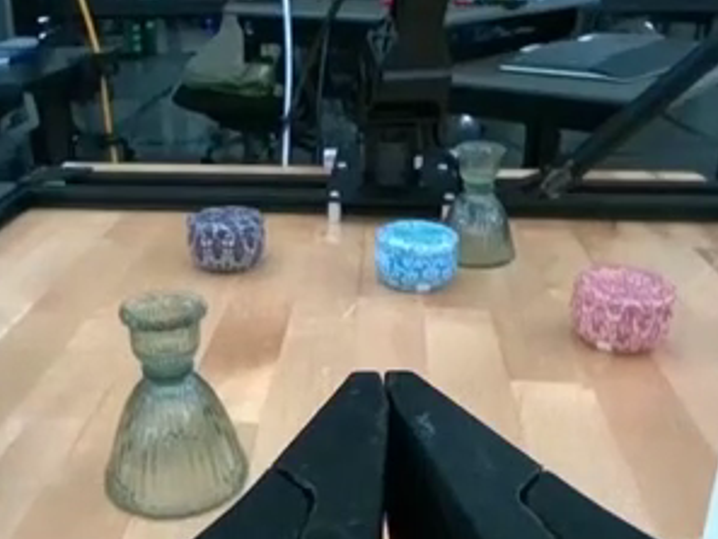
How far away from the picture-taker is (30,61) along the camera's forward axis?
7.734ft

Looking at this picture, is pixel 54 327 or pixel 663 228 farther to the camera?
pixel 663 228

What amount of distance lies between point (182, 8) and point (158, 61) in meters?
0.251

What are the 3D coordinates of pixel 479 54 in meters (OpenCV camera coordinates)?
(0.205, -0.369, 1.361)

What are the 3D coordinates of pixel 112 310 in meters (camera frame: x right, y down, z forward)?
(-0.181, 0.030, 0.561)

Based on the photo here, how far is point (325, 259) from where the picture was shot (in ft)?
2.173

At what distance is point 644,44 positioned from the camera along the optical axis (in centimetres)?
135.8

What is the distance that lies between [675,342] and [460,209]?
0.206m

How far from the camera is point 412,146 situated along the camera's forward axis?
29.40 inches

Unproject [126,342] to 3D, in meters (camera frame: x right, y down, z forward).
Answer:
(-0.157, 0.049, 0.517)

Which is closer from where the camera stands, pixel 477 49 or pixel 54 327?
pixel 54 327

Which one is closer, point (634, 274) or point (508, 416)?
point (508, 416)

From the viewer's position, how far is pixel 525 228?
0.744 metres

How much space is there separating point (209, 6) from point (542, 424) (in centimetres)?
325.5

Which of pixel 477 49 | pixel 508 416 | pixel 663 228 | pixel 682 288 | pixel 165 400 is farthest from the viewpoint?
pixel 477 49

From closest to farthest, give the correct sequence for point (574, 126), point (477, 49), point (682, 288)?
point (682, 288)
point (574, 126)
point (477, 49)

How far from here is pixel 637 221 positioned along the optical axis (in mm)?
772

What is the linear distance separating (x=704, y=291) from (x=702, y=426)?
0.204 meters

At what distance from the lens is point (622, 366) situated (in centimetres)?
50.4

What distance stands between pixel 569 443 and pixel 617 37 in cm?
120.0

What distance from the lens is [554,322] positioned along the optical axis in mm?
562

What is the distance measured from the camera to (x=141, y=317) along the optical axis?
34.0cm

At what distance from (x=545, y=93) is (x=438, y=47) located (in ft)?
1.580
